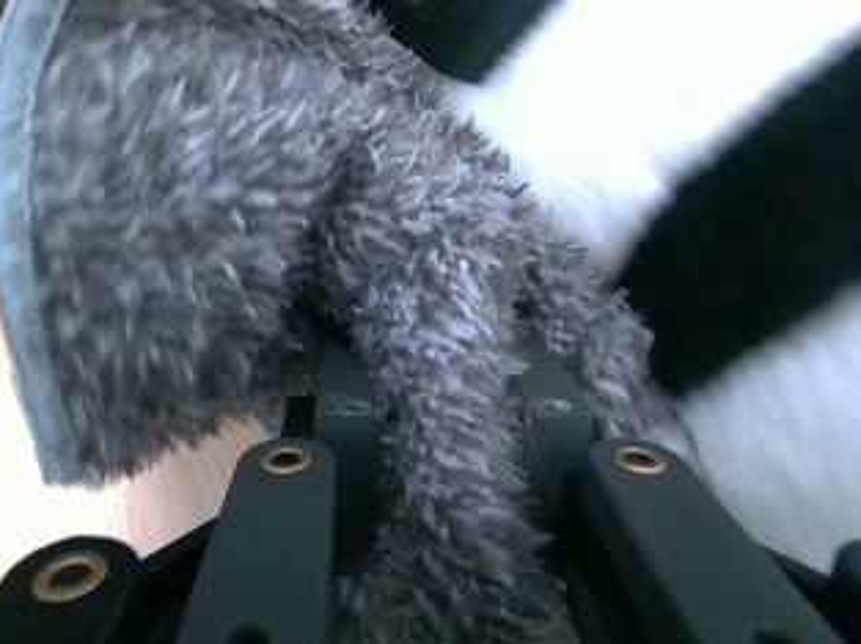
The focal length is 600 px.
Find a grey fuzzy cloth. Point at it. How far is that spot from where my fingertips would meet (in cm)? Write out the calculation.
Where the fingertips would meet: at (425, 364), depth ≈ 11.2 cm
Grey fuzzy cloth: at (243, 196), depth ≈ 8.5 cm
Forward = object depth - fingertip depth = 8.5 - 11.2 = -2.7 cm
Right of the fingertips ≈ -2.8 cm
Down from the fingertips ≈ -2.5 cm
Distance = sqrt(forward^2 + right^2 + down^2) = sqrt((-2.7)^2 + (-2.8)^2 + (-2.5)^2) = 4.6 cm
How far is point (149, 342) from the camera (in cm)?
8.5
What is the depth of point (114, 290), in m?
0.08
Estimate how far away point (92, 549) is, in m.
0.06
